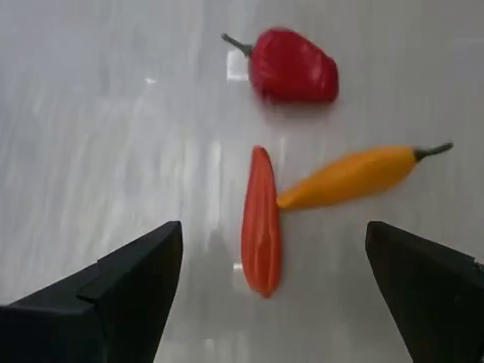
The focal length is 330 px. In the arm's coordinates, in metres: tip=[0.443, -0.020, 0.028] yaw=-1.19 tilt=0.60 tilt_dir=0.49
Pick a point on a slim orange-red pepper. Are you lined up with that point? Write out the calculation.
Slim orange-red pepper: pixel (261, 224)
Spot straight below the gripper: (276, 244)
Gap right in the image ≈ -0.006 m
Gap up in the image ≈ 0.008 m
Image right, in the arm's axes = (cos(yaw), sin(yaw)) = (cos(-1.19), sin(-1.19)) = (0.372, -0.928)
Image up, in the arm's axes = (-sin(yaw), cos(yaw)) = (0.928, 0.372)
Move = gap right × image right + gap up × image up = -0.006 × (0.372, -0.928) + 0.008 × (0.928, 0.372) = (0.005, 0.009) m
New position = tip + move = (0.443, -0.020) + (0.005, 0.009) = (0.448, -0.011) m
Distance to move = √(0.005² + 0.009²) = 0.010 m
Lined up (within 0.02 m)? 0.010 < 0.02, so yes
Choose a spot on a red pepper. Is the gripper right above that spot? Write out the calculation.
Red pepper: pixel (294, 67)
Spot straight below the gripper: (276, 244)
Gap right in the image ≈ 0.008 m
Gap up in the image ≈ 0.066 m
Image right, in the arm's axes = (cos(yaw), sin(yaw)) = (cos(-1.19), sin(-1.19)) = (0.372, -0.928)
Image up, in the arm's axes = (-sin(yaw), cos(yaw)) = (0.928, 0.372)
Move = gap right × image right + gap up × image up = 0.008 × (0.372, -0.928) + 0.066 × (0.928, 0.372) = (0.064, 0.017) m
New position = tip + move = (0.443, -0.020) + (0.064, 0.017) = (0.507, -0.003) m
Distance to move = √(0.064² + 0.017²) = 0.066 m
Lined up (within 0.02 m)? 0.066 ≥ 0.02, so no
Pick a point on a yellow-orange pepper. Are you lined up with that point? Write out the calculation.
Yellow-orange pepper: pixel (355, 178)
Spot straight below the gripper: (276, 244)
Gap right in the image ≈ 0.030 m
Gap up in the image ≈ 0.025 m
Image right, in the arm's axes = (cos(yaw), sin(yaw)) = (cos(-1.19), sin(-1.19)) = (0.372, -0.928)
Image up, in the arm's axes = (-sin(yaw), cos(yaw)) = (0.928, 0.372)
Move = gap right × image right + gap up × image up = 0.030 × (0.372, -0.928) + 0.025 × (0.928, 0.372) = (0.034, -0.019) m
New position = tip + move = (0.443, -0.020) + (0.034, -0.019) = (0.477, -0.039) m
Distance to move = √(0.034² + (-0.019)²) = 0.039 m
Lined up (within 0.02 m)? 0.039 ≥ 0.02, so no
